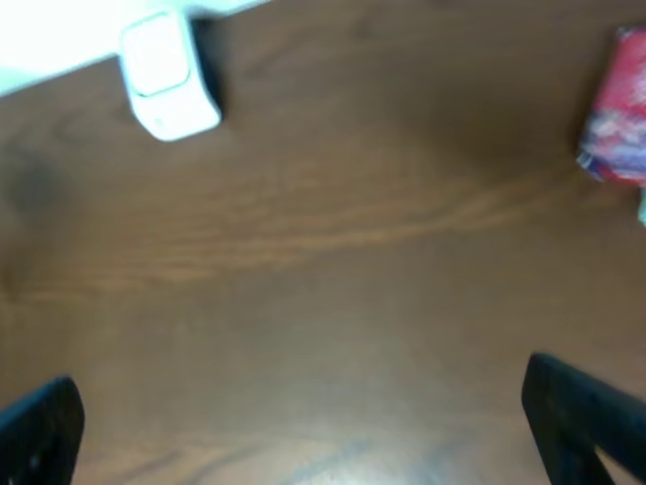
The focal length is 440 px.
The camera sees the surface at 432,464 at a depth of 15.2 inches.
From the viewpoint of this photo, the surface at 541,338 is 15.4 inches away.
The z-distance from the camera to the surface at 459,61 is 18.6 inches.
